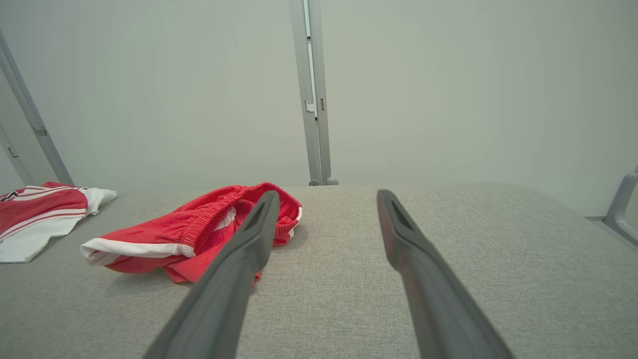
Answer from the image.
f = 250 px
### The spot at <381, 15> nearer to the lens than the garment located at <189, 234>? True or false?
false

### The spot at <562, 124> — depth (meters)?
0.610 meters

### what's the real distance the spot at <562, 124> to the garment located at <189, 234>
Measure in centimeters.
87.0 centimeters

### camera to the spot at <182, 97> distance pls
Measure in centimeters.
71.7 centimeters

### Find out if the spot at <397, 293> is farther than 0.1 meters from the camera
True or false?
true

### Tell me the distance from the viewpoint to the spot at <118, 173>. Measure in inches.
32.8 inches

